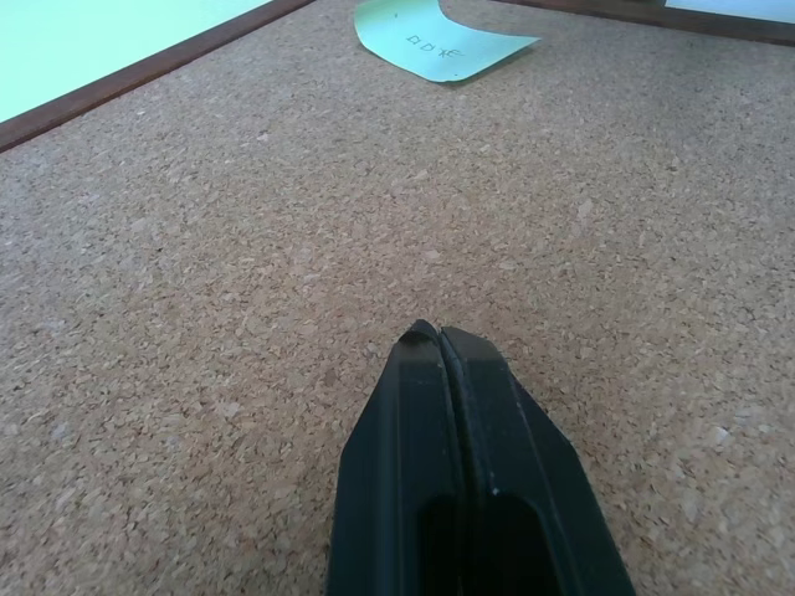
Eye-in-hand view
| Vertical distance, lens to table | 89 millimeters |
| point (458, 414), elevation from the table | 25 millimeters |
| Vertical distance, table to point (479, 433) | 28 millimeters |
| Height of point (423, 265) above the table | 0 millimeters |
